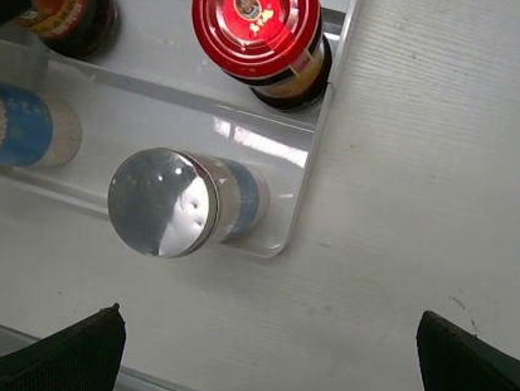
How far do I need to slide sideways to line up with the red-lidded jar at pixel (257, 19)? 1.1 cm to the left.
Tell me whether the jaws would still fall short of the tray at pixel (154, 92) once pushed 70 cm along their axis. No.
The tray is on the left or the right of the end effector? Left.
